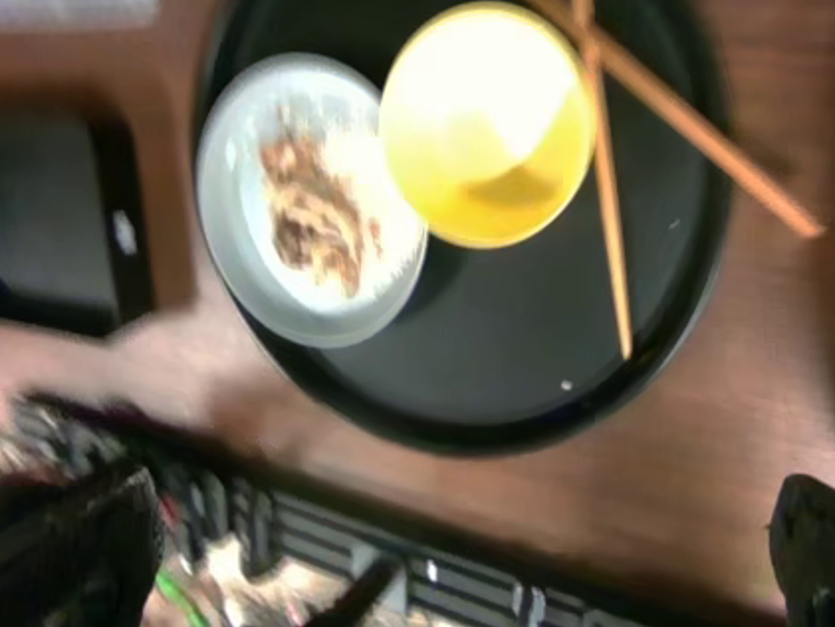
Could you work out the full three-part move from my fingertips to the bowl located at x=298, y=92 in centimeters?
11.0 to the left, 0.2 up, 36.0 forward
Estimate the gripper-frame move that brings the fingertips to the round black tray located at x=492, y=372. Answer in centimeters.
1.8 to the right, 16.3 down, 28.2 forward
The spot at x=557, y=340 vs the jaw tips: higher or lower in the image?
higher
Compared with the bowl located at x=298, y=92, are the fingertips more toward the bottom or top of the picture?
bottom
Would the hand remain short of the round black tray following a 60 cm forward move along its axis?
no
